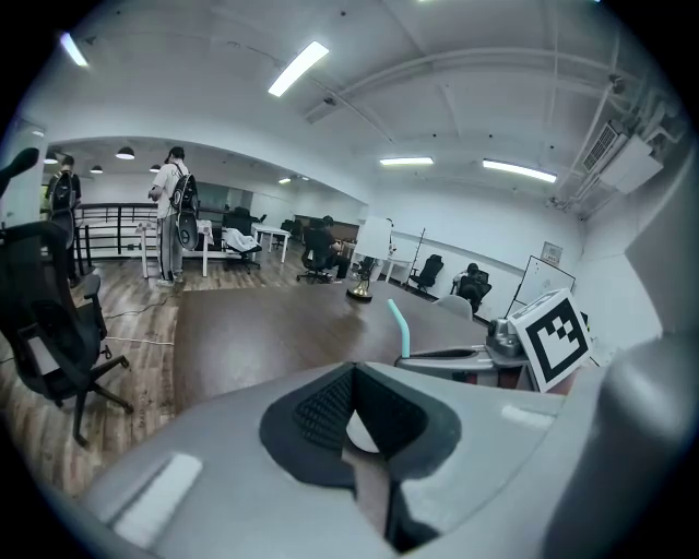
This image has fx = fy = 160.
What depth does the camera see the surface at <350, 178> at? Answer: 4091 millimeters
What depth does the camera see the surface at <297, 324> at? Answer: 450 millimeters
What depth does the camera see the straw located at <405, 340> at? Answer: 185 millimeters
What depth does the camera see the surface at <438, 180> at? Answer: 3545 millimeters
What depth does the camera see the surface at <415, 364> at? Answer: 154 millimeters
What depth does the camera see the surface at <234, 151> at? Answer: 2219 millimeters
